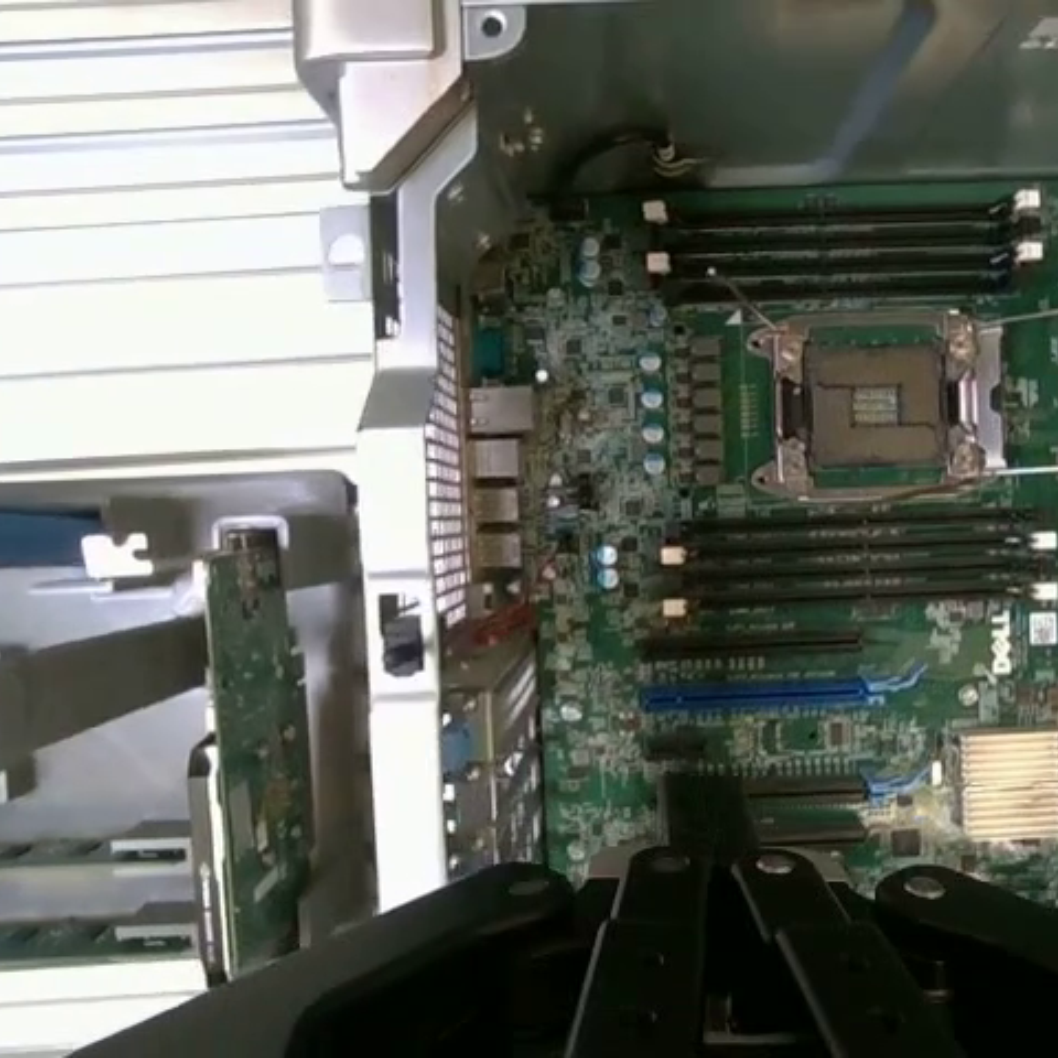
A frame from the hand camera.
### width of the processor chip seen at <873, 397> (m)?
0.057

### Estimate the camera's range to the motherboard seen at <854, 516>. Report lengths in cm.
35.4

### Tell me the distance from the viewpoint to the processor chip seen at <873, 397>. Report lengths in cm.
35.4

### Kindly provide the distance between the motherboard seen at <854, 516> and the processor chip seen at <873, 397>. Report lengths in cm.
4.9

